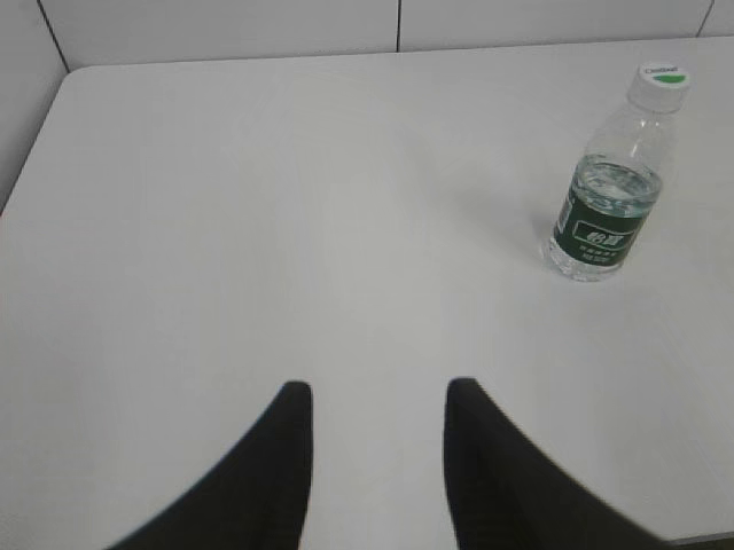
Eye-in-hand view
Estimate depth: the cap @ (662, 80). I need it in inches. Roughly 14.1 in
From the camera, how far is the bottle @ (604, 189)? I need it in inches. Roughly 15.7 in
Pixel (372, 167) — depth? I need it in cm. Roughly 55.1 cm
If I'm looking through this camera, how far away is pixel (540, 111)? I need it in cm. Roughly 61.5 cm
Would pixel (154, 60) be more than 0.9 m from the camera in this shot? No
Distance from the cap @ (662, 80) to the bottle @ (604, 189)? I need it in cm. Roughly 7.8 cm
